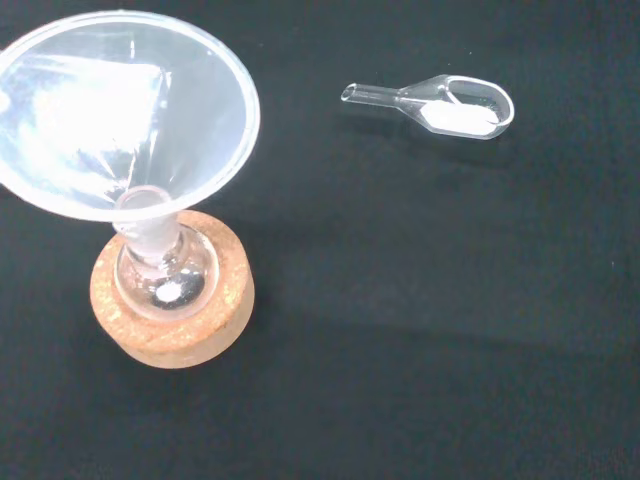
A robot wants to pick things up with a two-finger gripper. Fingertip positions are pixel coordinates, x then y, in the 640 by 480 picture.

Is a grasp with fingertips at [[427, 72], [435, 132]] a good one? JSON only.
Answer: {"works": true}

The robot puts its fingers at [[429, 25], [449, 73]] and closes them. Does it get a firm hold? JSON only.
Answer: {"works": false, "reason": "misses"}

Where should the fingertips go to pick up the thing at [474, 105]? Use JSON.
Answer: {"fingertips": [[433, 75], [453, 129]]}

